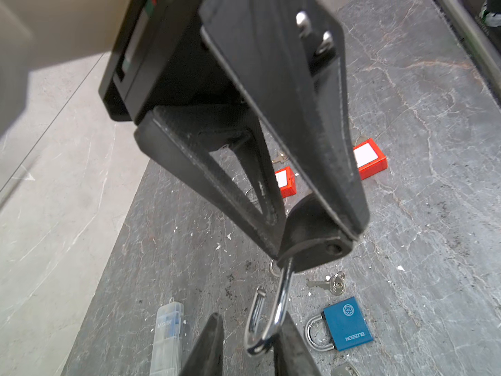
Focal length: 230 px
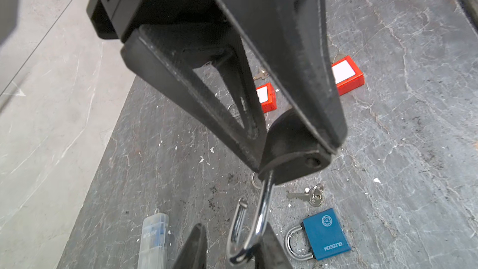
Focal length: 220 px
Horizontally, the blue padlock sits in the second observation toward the right.
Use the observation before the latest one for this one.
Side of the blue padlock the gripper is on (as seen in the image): left
